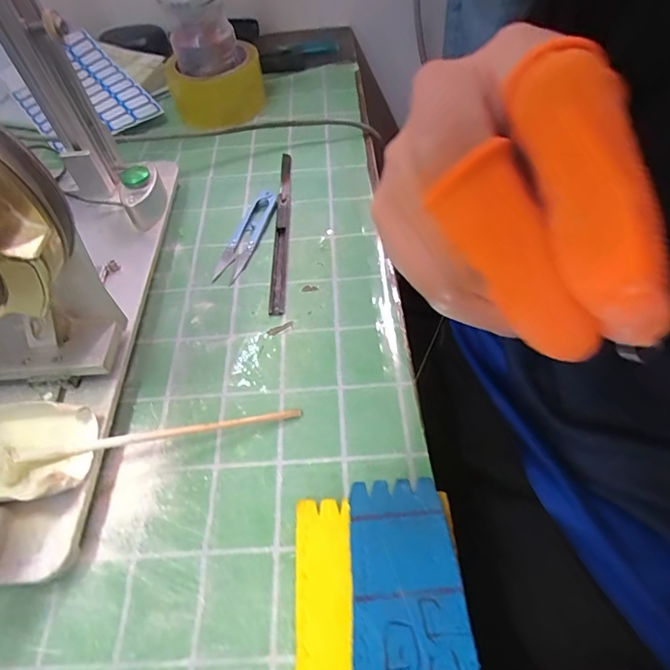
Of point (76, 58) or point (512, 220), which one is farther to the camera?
point (76, 58)

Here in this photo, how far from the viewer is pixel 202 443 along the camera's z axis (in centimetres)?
28.0

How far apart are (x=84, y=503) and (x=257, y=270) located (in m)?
0.20

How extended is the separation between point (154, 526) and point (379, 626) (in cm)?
13.4

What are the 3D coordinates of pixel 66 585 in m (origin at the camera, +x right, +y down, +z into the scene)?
(-0.142, 0.132, 0.237)

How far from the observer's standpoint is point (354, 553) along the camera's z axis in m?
0.22

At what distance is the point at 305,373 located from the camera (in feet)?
0.99

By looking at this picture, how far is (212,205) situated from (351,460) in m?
0.27

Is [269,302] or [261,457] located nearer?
[261,457]

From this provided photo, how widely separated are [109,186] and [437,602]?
40.5cm

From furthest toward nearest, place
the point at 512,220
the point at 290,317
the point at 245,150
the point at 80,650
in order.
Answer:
1. the point at 245,150
2. the point at 290,317
3. the point at 80,650
4. the point at 512,220

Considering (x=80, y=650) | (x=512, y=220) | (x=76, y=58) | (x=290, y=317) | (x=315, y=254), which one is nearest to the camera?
(x=512, y=220)

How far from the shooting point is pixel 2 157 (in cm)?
17.5

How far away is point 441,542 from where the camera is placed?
21.6 cm

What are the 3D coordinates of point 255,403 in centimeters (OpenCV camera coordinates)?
(-5.1, 4.5, 29.1)

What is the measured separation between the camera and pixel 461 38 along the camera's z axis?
56.9 cm

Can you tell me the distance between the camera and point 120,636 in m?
0.22

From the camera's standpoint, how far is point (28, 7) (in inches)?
12.62

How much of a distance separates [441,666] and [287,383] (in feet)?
0.56

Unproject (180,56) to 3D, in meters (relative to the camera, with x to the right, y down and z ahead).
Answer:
(-0.152, -0.273, 0.440)

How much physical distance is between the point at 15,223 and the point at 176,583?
189 mm

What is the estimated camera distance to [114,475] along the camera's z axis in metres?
0.27
